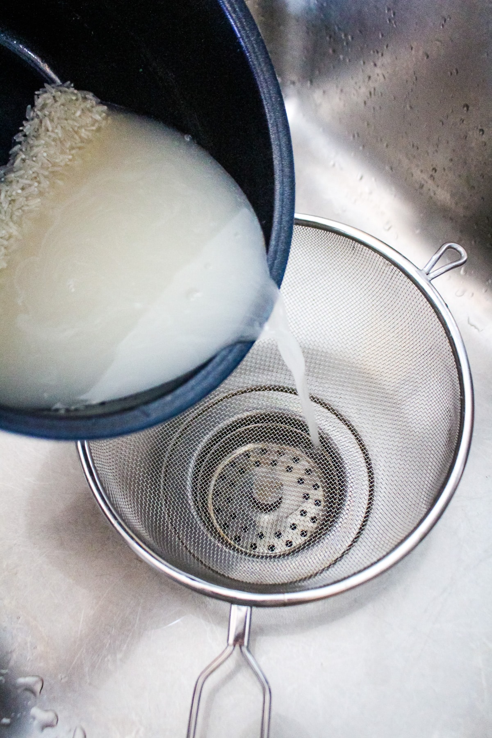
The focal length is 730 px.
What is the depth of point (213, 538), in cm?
39.1
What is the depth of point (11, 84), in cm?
33.3
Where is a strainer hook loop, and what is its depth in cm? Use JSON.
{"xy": [445, 266], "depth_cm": 38.0}
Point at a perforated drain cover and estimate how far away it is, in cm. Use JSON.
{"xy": [268, 498], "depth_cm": 40.4}
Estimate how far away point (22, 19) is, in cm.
32.6
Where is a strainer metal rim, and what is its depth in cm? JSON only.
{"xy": [395, 550], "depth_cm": 33.2}
